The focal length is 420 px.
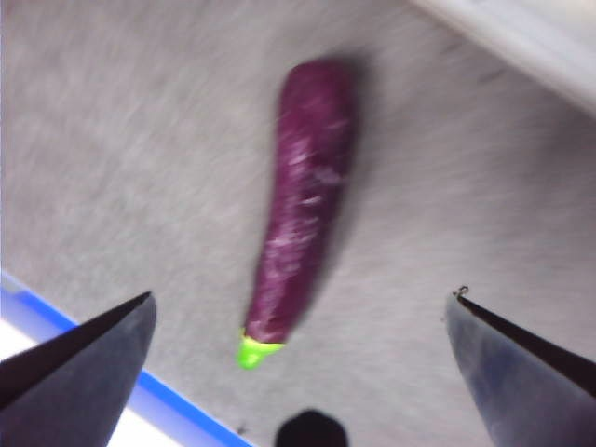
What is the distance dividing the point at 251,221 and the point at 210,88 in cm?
7.4

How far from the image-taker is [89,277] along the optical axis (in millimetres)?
257

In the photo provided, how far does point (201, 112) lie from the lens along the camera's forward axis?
0.23 meters

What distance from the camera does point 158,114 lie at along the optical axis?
230 mm

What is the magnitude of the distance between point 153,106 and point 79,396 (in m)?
0.17

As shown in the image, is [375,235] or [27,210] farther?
[27,210]

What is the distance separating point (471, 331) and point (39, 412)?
0.10 metres

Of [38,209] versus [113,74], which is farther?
[38,209]

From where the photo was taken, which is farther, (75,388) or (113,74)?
(113,74)

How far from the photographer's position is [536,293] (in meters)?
0.22

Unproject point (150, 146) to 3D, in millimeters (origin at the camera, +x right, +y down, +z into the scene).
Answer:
(-86, -42, 235)

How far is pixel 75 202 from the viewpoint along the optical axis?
248 mm

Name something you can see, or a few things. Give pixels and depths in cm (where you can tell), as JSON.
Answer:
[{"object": "eggplant", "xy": [303, 209], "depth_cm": 19.6}, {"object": "blue strip", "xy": [158, 393]}]

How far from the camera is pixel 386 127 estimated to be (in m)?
0.21

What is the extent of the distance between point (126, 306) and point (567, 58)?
21.2 cm

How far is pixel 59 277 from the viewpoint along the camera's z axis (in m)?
0.26

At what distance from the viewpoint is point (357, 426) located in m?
0.25

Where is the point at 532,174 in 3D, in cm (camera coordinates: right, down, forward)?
(11.3, -2.4, 21.0)
